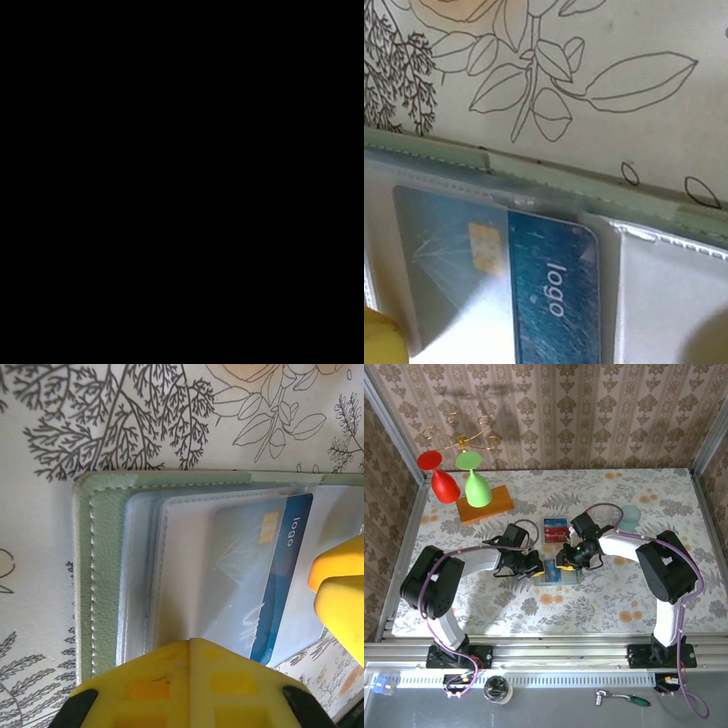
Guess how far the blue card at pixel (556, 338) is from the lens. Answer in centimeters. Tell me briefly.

Looking through the camera, the blue card at pixel (556, 338) is about 10.1 cm away.

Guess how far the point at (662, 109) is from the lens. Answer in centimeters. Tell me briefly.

Looking through the camera, the point at (662, 109) is about 8.1 cm away.

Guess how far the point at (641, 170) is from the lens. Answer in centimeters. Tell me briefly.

Looking through the camera, the point at (641, 170) is about 8.6 cm away.

